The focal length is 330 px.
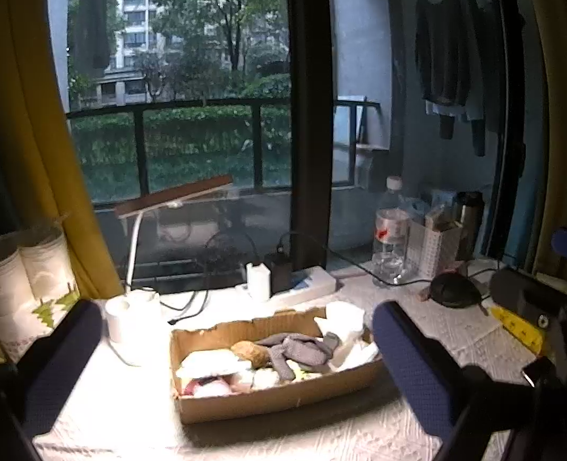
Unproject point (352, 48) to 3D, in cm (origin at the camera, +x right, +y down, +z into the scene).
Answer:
(17.6, -41.8, 66.6)

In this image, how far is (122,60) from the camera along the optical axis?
1.654 ft

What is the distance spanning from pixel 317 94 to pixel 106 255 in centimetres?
51.5

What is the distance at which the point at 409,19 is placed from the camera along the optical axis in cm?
69.9

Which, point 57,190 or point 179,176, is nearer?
point 57,190

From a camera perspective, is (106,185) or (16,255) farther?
(106,185)

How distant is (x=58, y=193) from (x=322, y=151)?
514mm

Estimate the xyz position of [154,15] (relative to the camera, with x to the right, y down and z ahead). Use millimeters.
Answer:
(-237, -419, 493)

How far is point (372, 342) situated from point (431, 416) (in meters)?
0.358

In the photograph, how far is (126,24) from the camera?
47.8 cm

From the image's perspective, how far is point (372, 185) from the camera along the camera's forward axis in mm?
820

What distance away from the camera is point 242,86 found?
2.025 feet

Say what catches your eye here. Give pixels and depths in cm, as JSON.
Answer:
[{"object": "grey sock", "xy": [298, 350], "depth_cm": 41.8}, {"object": "shallow cardboard box", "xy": [280, 392], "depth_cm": 33.8}]

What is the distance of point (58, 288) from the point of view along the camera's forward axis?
344 mm

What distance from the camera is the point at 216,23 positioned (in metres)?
0.547

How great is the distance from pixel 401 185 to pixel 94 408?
620mm

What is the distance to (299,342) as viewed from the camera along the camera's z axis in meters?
0.428

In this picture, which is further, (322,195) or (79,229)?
(322,195)
